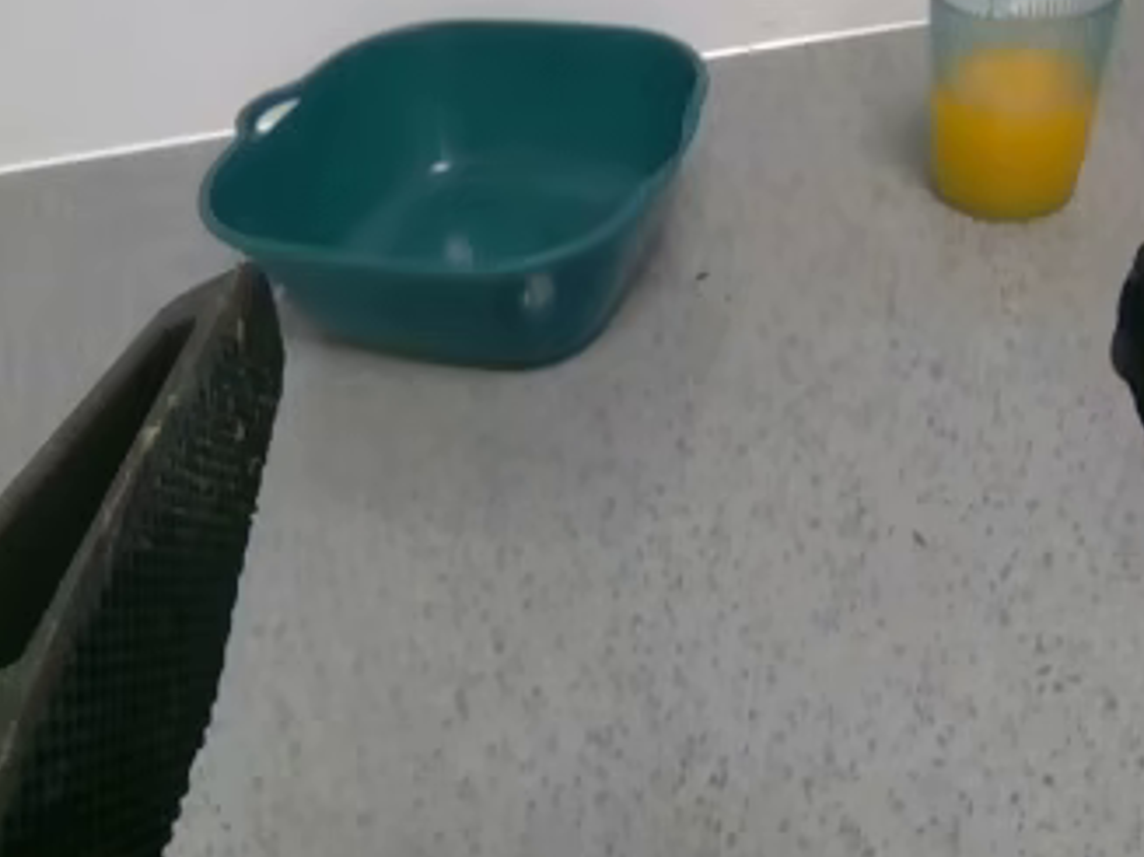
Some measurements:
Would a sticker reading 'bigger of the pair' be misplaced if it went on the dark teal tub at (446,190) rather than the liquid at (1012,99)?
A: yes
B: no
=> B
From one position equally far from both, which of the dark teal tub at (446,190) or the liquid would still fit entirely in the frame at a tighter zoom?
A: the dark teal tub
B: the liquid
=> B
